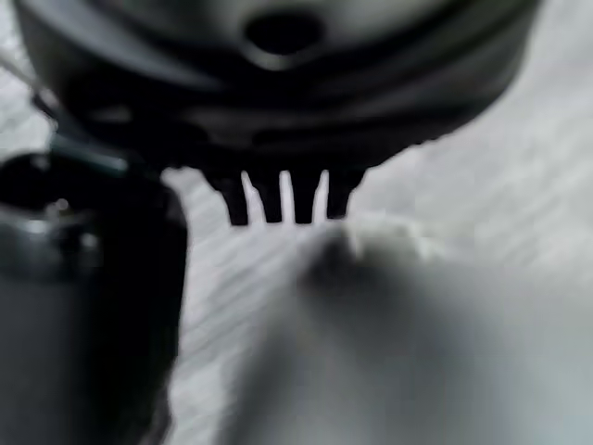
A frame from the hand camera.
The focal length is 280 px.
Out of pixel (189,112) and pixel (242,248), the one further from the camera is pixel (242,248).
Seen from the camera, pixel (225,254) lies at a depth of 72.1 cm.
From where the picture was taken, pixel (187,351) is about 68.3 cm away.
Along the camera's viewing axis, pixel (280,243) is 68.8 cm out.
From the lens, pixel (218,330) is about 67.5 cm away.
